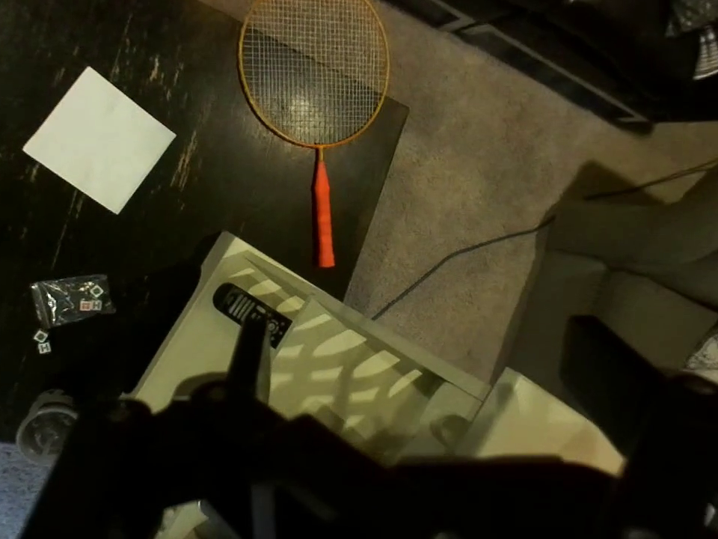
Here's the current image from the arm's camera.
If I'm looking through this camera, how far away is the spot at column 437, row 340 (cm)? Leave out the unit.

184.2

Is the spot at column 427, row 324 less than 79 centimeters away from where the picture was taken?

no

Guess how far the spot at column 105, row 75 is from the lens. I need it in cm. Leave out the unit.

85.8

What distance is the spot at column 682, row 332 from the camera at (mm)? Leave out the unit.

1787

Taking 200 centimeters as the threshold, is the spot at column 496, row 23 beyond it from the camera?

no

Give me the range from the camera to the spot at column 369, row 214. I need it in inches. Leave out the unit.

44.7

